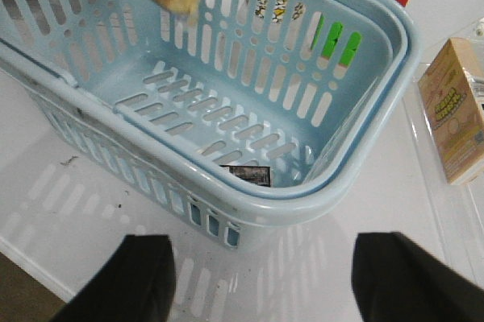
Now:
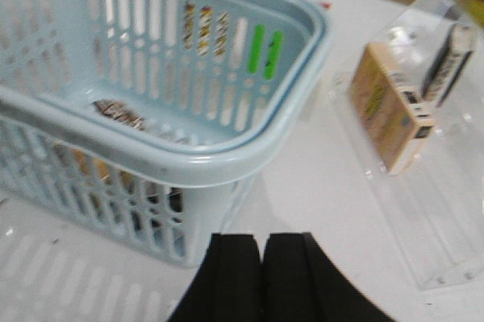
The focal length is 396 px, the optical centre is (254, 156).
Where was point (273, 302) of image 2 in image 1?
on the gripper
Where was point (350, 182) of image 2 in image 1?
[406, 186]
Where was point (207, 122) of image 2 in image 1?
[268, 103]
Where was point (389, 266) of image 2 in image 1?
hidden
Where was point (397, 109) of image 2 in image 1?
[472, 122]
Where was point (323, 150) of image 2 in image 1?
[383, 147]
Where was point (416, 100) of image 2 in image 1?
out of view
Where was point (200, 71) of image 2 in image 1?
[272, 54]
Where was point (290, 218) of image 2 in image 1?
[338, 217]
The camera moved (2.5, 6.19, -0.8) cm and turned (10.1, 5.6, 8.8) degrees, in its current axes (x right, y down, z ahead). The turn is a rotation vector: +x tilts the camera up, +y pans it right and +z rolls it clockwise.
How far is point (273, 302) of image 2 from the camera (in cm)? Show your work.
Same point in image 1: it moves with the camera, so can't triangulate
Depth ≈ 8.5 cm
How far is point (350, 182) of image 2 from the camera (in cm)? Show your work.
Same point in image 1: (406, 186)
Lens distortion: small
With the camera's turn undone = (406, 186) rotated by (-10.1, -5.6, -8.8) degrees = (374, 235)
Shift in y = 235 − 182 = 53 px
Pixels from centre = 235 − 156 = 79 px
Depth = (focal length × move down − pixels from centre × move ahead) ÷ shift = (396 × 6.19 − 79 × (-0.8)) ÷ 53 = (2451.24 − (-63.2)) ÷ 53 = 2514.44 ÷ 53 = 47.4 cm
